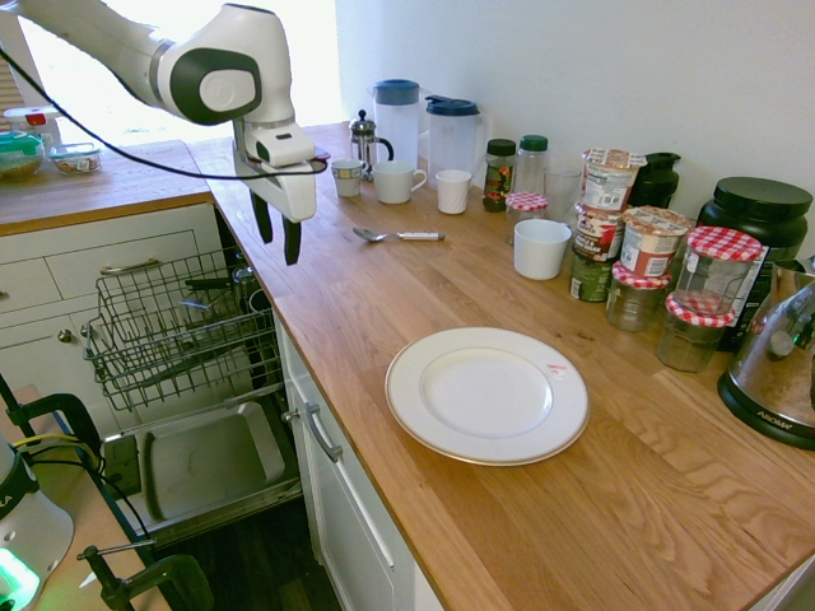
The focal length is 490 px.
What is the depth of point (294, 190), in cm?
66.1
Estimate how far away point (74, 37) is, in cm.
54.7
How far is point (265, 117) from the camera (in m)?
0.647
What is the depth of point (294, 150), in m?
0.648
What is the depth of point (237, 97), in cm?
58.7
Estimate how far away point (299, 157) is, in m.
0.653
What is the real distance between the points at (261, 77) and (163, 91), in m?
0.114
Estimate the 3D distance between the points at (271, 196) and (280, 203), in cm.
2.8
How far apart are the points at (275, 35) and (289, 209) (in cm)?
21.2
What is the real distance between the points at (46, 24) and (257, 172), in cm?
28.0
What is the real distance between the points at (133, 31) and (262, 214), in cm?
29.3
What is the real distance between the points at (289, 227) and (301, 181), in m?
0.089
